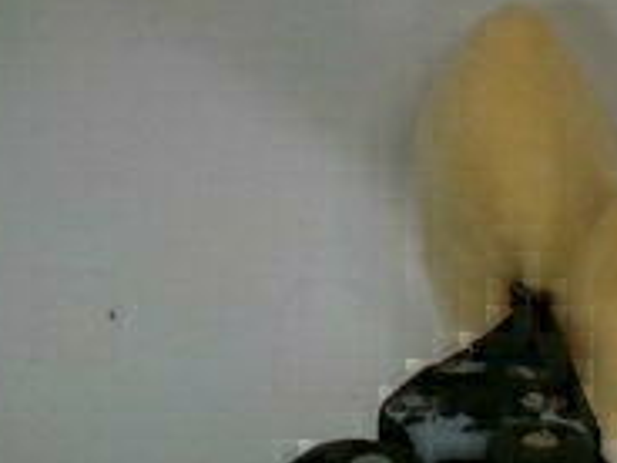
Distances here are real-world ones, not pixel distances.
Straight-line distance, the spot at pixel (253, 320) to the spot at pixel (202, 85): 4 cm.
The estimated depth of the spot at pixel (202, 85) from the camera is 19 cm.
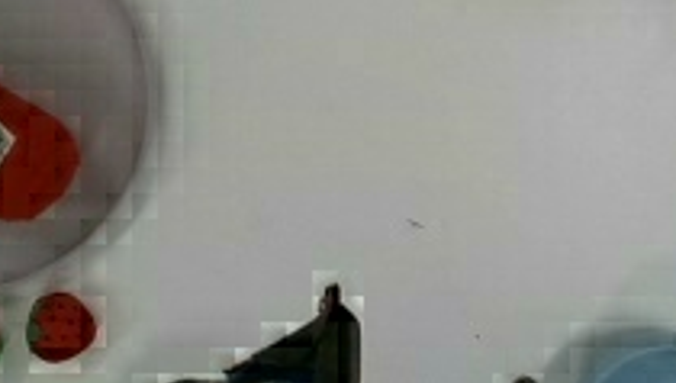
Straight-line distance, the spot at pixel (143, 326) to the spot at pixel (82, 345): 4 cm.
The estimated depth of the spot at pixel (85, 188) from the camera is 60 cm.
